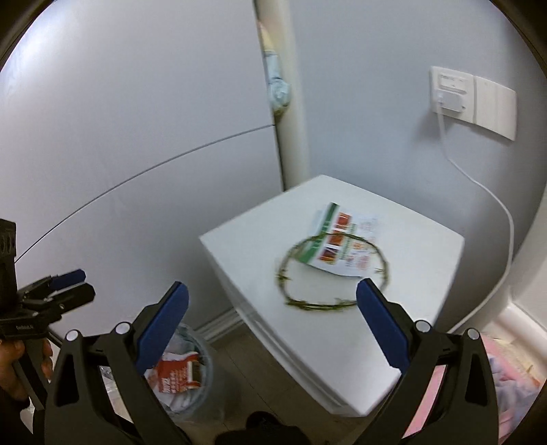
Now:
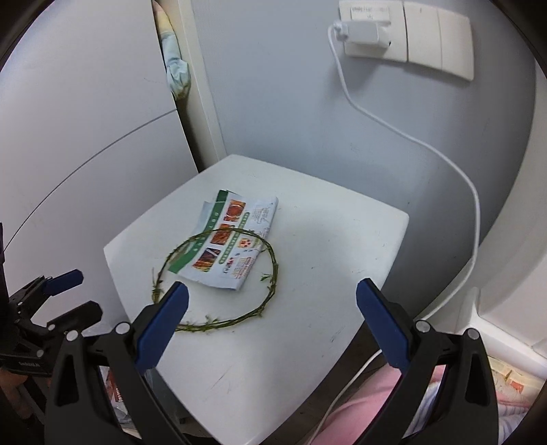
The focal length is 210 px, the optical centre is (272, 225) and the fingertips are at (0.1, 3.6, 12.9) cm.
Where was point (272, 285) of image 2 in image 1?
[385, 276]
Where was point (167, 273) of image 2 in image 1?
[291, 264]
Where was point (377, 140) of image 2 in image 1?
[447, 179]
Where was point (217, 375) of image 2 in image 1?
[349, 343]
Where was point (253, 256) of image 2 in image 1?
[368, 255]
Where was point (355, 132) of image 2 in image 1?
[431, 171]
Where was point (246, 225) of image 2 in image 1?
[356, 233]
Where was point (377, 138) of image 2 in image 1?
[447, 178]
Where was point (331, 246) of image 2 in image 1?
[419, 254]
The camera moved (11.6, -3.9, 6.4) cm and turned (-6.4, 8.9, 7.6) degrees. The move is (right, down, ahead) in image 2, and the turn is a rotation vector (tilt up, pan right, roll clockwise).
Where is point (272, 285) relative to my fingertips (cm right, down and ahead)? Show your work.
In image 1: (385, 276)
Lens distortion: too large to triangulate
Depth ≈ 20.5 cm
Right of the camera = (x − centre x) × depth / focal length = (272 − 272) × 20.5 / 210 = 0.0 cm
Down from the camera = (y − centre y) × depth / focal length = (285 − 225) × 20.5 / 210 = 5.9 cm
From the fingertips = (right, down, depth) − fingertips = (0.0, 5.9, 20.5) − (0.1, 3.6, 12.9) = (-0.1, 2.3, 7.6) cm
Between the fingers? no
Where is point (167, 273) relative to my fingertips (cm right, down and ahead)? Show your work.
In image 1: (291, 264)
Lens distortion: too large to triangulate
Depth ≈ 23.7 cm
Right of the camera ≈ -13.3 cm
Down from the camera ≈ 6.0 cm
From the fingertips = (right, down, depth) − fingertips = (-13.3, 6.0, 23.7) − (0.1, 3.6, 12.9) = (-13.4, 2.4, 10.8) cm
Between the fingers? no
